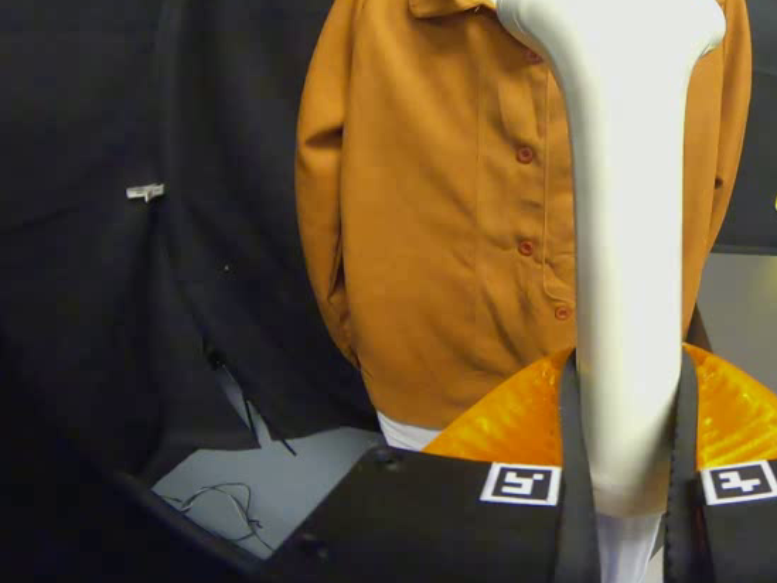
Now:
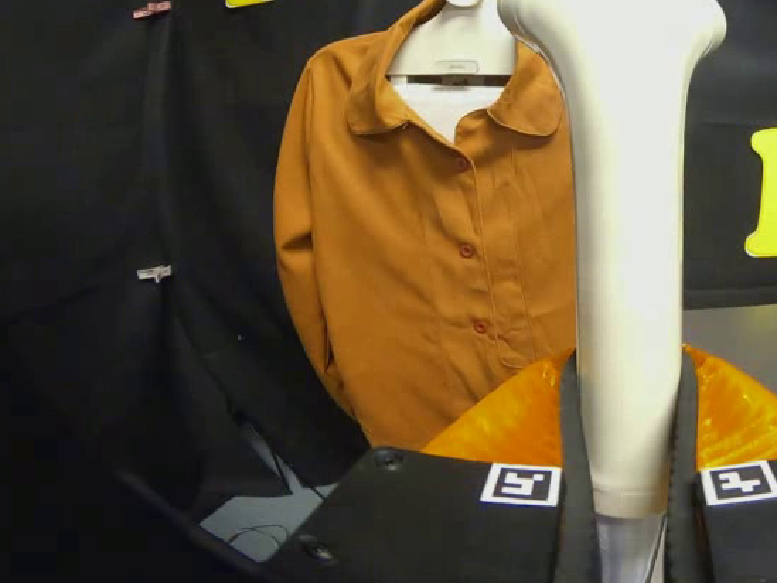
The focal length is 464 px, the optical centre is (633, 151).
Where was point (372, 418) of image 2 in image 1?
[377, 356]
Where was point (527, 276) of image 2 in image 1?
hidden
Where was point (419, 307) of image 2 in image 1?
[458, 219]
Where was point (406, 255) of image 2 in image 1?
[453, 156]
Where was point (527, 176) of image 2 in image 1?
hidden
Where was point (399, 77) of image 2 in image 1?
out of view
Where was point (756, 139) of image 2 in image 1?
out of view
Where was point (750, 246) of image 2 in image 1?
out of view
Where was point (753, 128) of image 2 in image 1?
out of view
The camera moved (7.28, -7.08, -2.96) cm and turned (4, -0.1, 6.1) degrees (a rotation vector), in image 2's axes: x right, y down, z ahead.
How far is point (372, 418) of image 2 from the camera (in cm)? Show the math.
In image 1: (377, 356)
Lens distortion: too large to triangulate
Depth by eye ≈ 39.2 cm
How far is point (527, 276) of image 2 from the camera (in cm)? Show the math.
In image 1: hidden, so can't triangulate
Depth by eye ≈ 43.4 cm
